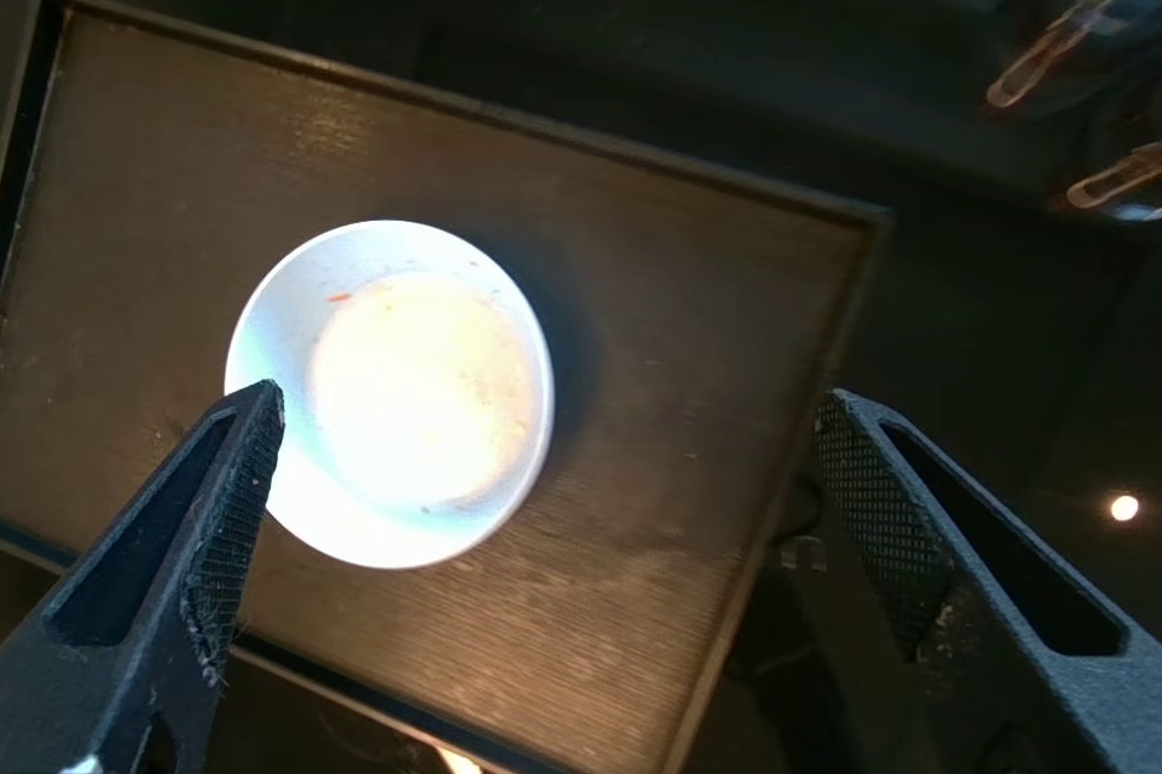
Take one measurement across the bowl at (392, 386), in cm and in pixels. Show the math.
Actual span ≈ 12.5 cm
Endpoints: (336, 228), (453, 555)
Span in the image = √((453 - 336)² + (555 - 228)²) = 347 px
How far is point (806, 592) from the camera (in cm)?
28.5
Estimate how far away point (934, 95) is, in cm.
27.1
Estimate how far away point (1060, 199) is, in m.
0.262
